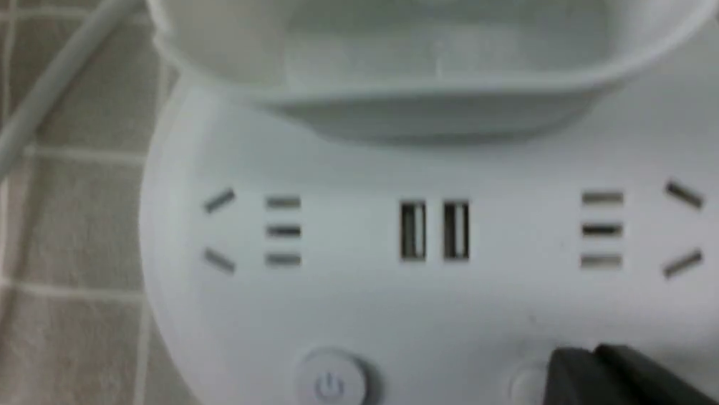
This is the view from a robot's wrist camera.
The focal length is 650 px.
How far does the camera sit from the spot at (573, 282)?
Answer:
It's roughly 13.8 cm from the lens.
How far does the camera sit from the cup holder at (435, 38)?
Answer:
It's roughly 13.9 cm from the lens.
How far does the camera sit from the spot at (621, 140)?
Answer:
It's roughly 13.7 cm from the lens.
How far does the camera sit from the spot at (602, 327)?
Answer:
It's roughly 13.7 cm from the lens.
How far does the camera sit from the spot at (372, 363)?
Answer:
It's roughly 14.3 cm from the lens.
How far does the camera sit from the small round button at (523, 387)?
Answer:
It's roughly 13.9 cm from the lens.
